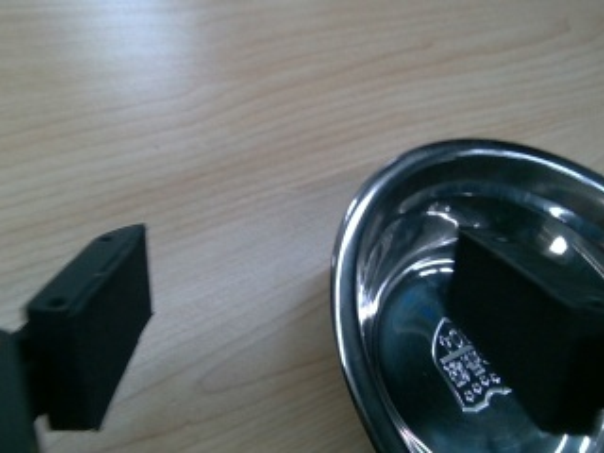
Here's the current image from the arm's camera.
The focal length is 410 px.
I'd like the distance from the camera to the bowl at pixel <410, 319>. roughly 0.15 m
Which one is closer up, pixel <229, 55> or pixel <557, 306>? pixel <557, 306>
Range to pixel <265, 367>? roughly 0.14 m
